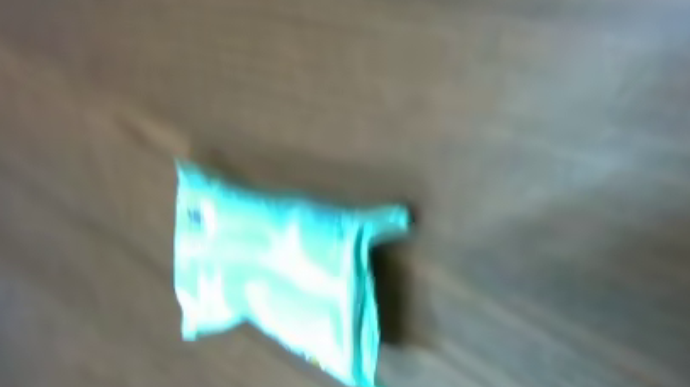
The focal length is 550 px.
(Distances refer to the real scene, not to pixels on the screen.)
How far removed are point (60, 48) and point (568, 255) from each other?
29.0cm

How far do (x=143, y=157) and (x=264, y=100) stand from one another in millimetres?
88

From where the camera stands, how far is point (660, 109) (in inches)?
6.41

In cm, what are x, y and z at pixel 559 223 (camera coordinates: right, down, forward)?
(7.4, 1.0, 18.3)

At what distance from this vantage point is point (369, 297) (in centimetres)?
21.4

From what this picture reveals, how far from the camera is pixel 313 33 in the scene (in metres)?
0.228

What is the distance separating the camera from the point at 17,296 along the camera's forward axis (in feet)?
1.281

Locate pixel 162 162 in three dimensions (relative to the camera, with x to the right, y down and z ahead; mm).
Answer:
(-92, -16, 288)

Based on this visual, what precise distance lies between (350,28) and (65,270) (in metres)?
0.249

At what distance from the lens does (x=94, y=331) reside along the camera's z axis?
0.345m

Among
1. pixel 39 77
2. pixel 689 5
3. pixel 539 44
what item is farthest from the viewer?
pixel 39 77

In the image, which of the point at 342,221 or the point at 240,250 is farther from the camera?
the point at 240,250

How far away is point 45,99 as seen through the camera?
0.337 meters

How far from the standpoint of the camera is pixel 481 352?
0.205 m

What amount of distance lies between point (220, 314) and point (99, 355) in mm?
138

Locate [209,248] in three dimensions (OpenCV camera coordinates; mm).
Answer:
(-60, 25, 253)

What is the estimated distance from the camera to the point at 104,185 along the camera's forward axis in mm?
318

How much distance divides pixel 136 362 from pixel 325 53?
0.717 ft

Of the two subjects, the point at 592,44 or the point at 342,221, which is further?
the point at 342,221

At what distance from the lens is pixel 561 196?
0.597 ft

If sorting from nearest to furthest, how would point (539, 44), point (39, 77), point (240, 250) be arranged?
point (539, 44)
point (240, 250)
point (39, 77)

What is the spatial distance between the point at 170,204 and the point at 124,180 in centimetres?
3.7

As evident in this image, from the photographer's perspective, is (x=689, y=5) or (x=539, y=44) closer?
(x=689, y=5)
